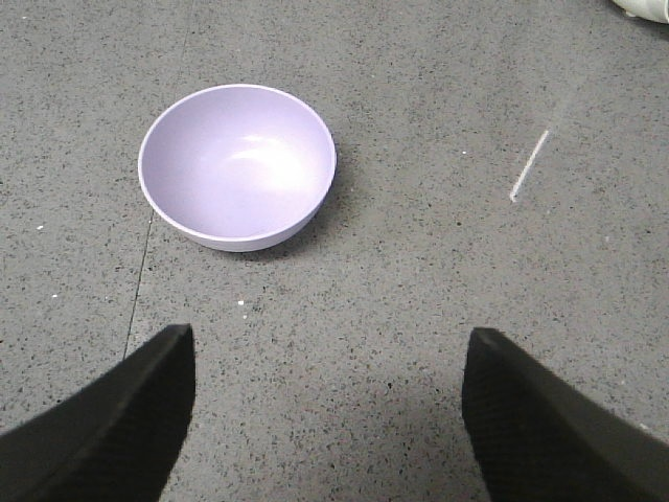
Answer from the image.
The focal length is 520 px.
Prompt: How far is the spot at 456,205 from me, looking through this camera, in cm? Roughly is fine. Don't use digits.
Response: forty-one centimetres

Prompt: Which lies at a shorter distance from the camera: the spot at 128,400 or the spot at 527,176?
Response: the spot at 128,400

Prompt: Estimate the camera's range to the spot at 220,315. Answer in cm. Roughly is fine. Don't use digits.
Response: thirty-six centimetres

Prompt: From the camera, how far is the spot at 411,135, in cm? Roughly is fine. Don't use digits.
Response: forty-five centimetres

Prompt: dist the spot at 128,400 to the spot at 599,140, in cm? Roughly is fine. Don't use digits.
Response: forty-six centimetres

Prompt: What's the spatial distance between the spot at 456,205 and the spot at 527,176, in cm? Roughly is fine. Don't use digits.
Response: seven centimetres

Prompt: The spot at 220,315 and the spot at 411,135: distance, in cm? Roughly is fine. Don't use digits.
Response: twenty-two centimetres

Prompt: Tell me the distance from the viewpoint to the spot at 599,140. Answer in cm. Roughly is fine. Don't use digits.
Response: forty-five centimetres

